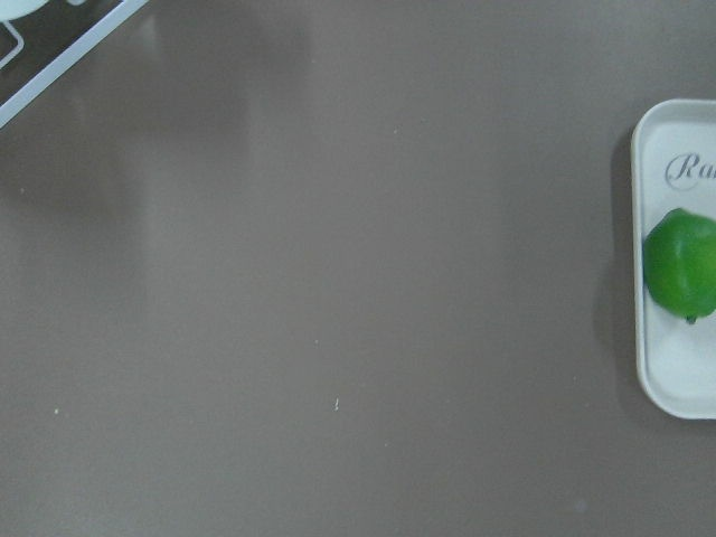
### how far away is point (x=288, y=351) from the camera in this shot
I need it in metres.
0.34

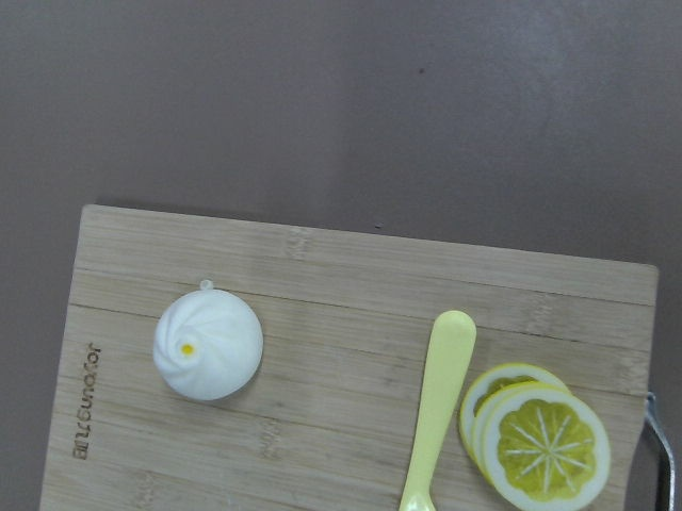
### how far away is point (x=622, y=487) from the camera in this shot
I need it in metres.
0.24

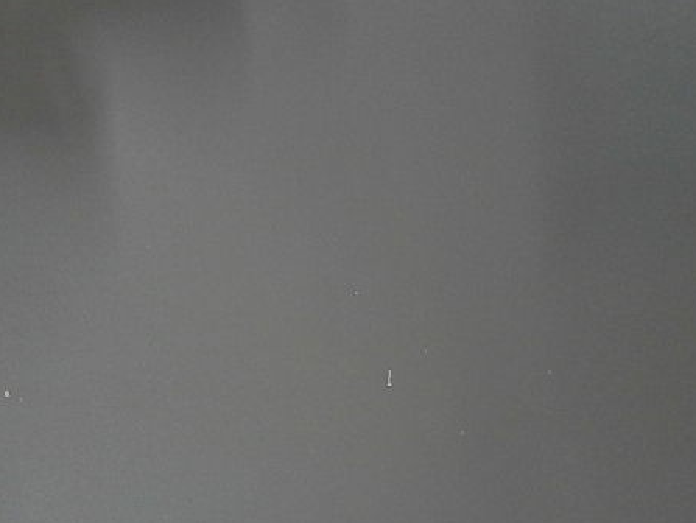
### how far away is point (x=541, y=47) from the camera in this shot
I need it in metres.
0.36

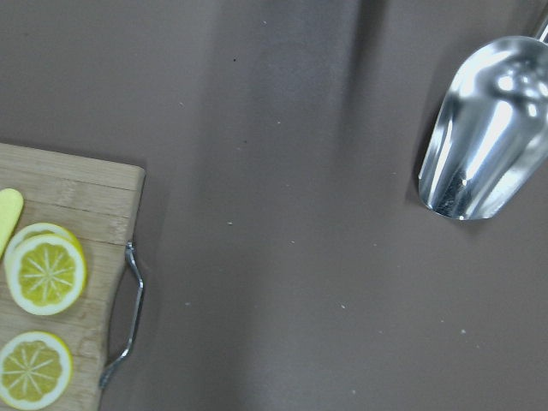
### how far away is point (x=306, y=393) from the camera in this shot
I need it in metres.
0.33

